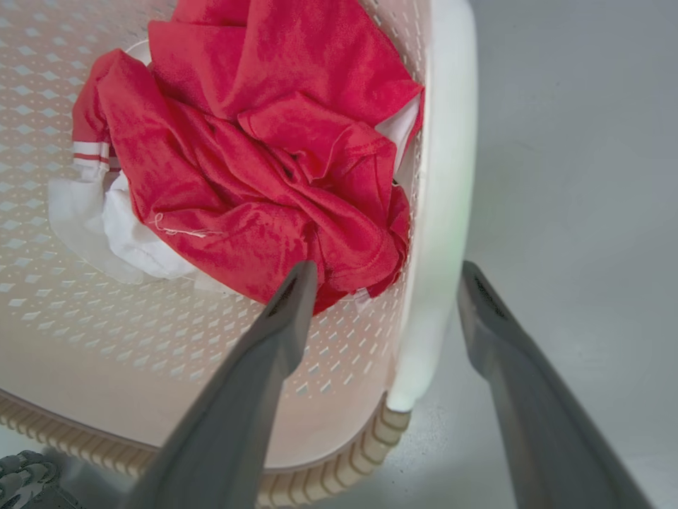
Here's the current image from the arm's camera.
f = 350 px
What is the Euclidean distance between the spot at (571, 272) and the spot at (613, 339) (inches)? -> 2.4 inches
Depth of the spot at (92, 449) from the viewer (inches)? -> 6.3 inches
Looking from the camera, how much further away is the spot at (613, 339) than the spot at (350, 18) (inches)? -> 1.6 inches
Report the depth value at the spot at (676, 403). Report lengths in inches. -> 9.2 inches
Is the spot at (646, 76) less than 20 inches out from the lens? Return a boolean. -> true
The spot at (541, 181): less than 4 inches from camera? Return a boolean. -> false
